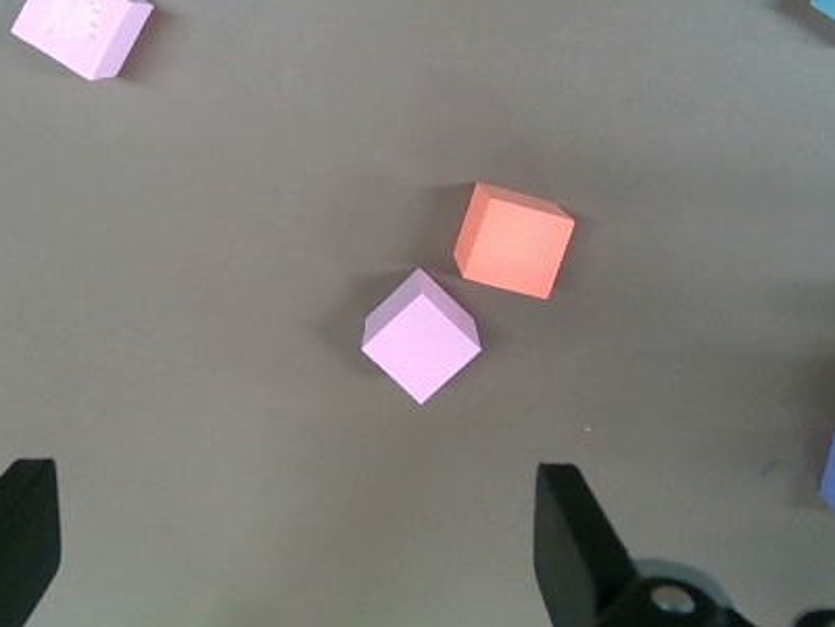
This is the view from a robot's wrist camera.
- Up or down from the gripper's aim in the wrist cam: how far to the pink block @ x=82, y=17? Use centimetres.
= up: 15.2
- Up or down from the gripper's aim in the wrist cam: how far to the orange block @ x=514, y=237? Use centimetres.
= up: 0.4
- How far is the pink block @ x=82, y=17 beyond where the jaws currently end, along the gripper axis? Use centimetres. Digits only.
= 38.5
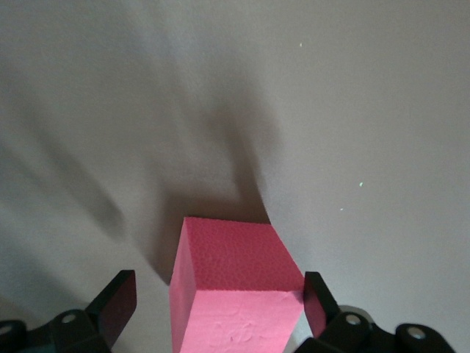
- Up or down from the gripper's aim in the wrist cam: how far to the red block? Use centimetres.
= up: 1.6
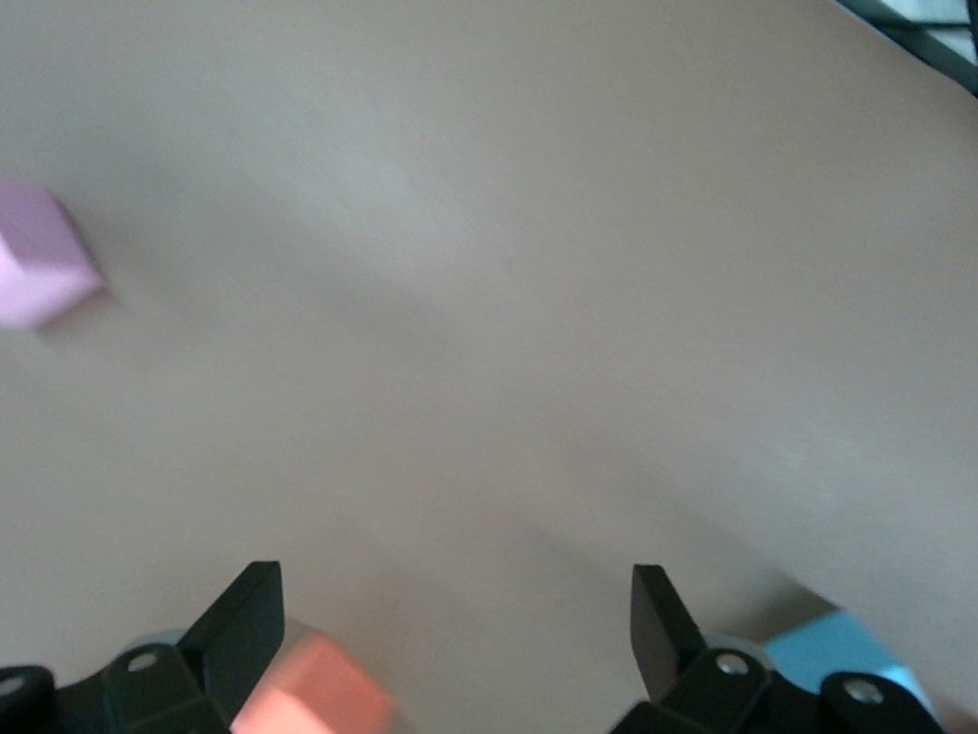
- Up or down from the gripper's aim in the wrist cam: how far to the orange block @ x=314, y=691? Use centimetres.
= down: 13.5
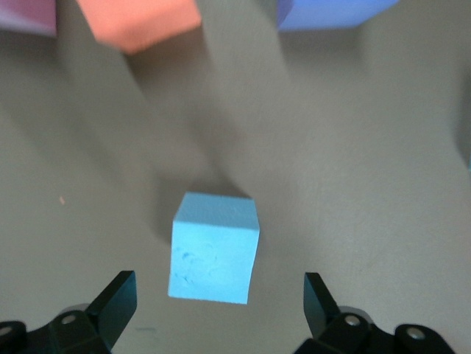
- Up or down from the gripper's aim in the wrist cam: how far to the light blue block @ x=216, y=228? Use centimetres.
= up: 2.8
